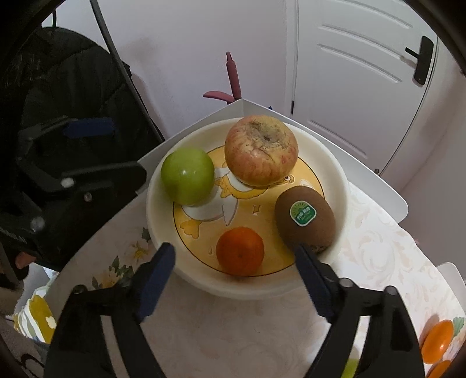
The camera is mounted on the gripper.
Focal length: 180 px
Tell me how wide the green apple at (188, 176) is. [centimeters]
5.3
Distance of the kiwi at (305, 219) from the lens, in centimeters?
12.7
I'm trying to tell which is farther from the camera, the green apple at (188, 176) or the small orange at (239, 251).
green apple
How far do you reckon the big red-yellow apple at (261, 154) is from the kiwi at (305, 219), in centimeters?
6.2
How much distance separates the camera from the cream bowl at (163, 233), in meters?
0.151
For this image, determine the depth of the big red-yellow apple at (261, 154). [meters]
0.141
